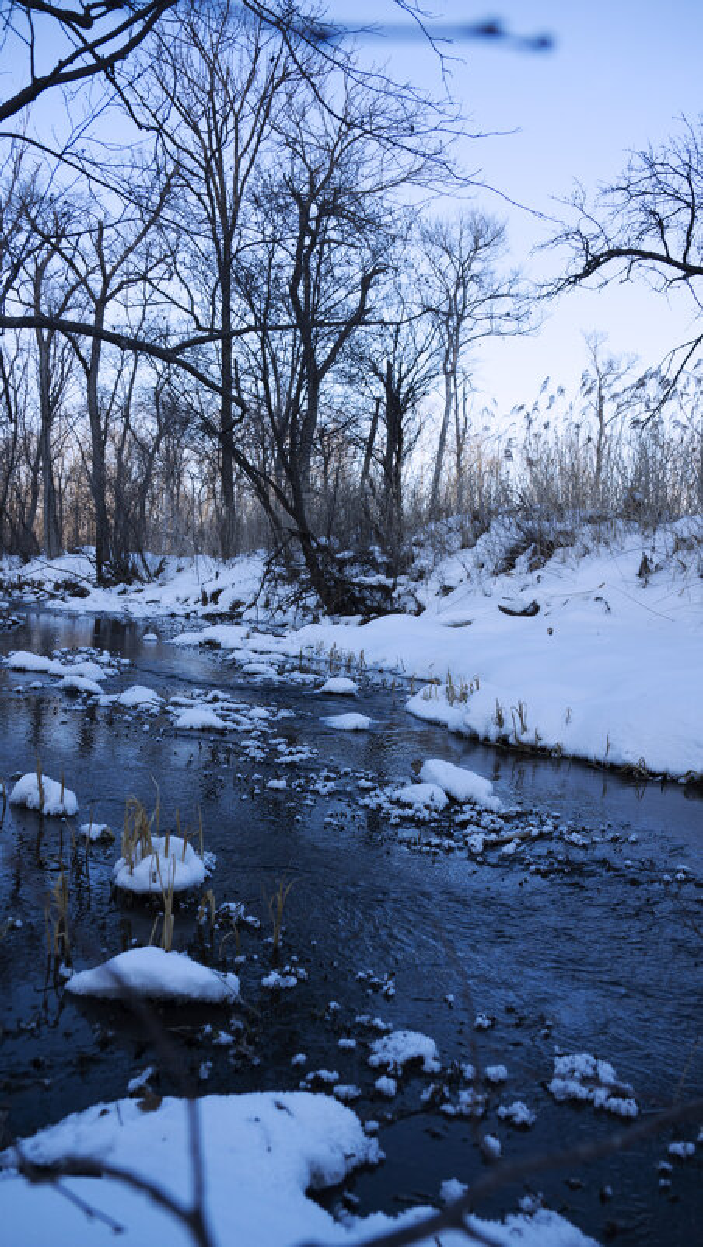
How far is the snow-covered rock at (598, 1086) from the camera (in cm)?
197.7
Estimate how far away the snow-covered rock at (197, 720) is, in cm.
558.2
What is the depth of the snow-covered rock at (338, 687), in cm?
721.5
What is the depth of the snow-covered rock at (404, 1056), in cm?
207.4
